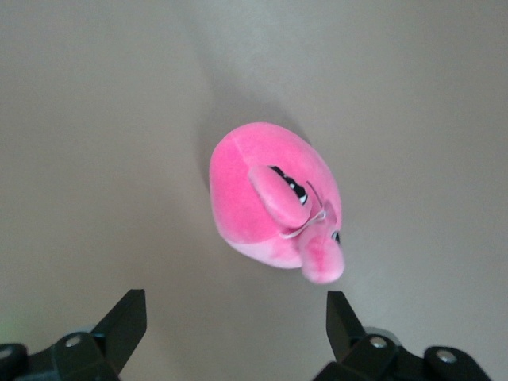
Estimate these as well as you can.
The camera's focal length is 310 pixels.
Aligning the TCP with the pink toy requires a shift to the right.
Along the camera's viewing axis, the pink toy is 0.229m out.
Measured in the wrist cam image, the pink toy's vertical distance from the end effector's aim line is 0.057m up.
